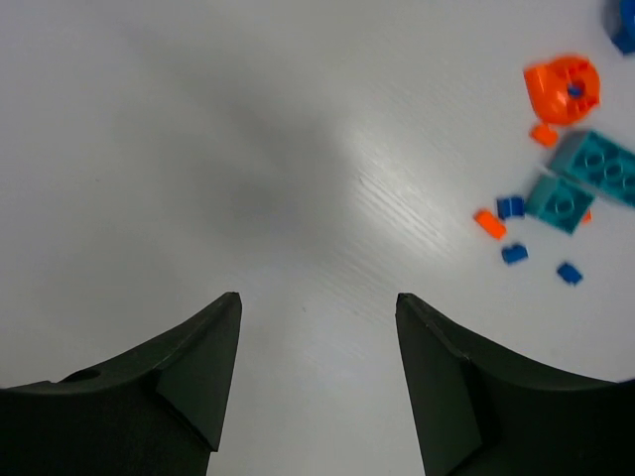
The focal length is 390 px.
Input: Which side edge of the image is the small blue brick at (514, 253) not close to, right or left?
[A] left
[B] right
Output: [A]
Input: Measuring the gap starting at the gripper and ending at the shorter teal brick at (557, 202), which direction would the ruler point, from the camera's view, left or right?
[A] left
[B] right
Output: [B]
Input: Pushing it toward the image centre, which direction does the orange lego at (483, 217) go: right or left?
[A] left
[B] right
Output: [A]
